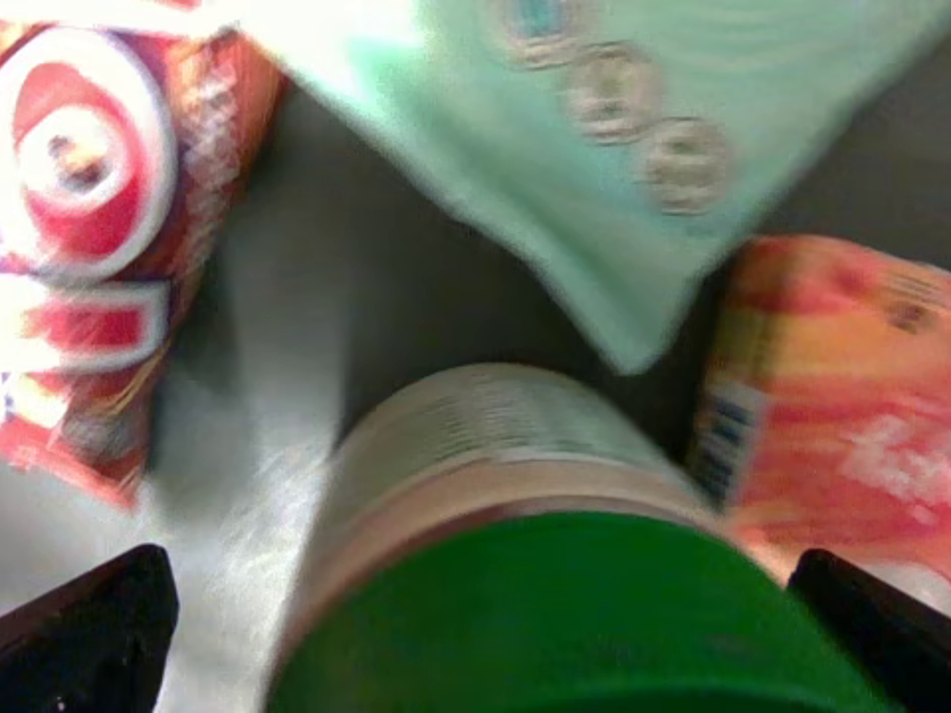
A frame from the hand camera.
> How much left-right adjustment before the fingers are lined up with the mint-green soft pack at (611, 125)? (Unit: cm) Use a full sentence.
Seen from the wrist camera, the mint-green soft pack at (611, 125) is offset from the fingertips by 2.1 centimeters right.
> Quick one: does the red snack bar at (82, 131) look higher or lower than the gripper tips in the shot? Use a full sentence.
In the shot, the red snack bar at (82, 131) appears higher than the gripper tips.
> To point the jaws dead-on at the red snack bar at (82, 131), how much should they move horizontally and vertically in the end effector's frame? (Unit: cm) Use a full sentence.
To line the gripper up with the red snack bar at (82, 131) in its own frame, it should move 5.3 centimeters left and 6.2 centimeters up.
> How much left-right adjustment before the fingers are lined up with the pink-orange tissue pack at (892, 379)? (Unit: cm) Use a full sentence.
Seen from the wrist camera, the pink-orange tissue pack at (892, 379) is offset from the fingertips by 6.7 centimeters right.
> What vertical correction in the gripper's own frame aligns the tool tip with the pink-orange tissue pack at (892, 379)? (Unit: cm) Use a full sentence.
In the gripper frame, the vertical correction needed to align with the pink-orange tissue pack at (892, 379) is 2.4 centimeters up.
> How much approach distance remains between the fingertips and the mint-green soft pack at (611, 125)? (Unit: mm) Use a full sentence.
The approach-axis offset between the TCP and the mint-green soft pack at (611, 125) is 31 millimeters.
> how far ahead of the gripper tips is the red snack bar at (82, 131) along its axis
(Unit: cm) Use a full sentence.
Counting only the direction the gripper points, the red snack bar at (82, 131) is ahead of the jaw tips by 2.2 centimeters.
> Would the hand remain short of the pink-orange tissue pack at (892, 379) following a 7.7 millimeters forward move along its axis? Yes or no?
yes
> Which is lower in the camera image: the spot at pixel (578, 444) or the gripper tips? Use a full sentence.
The gripper tips are lower in the camera image.
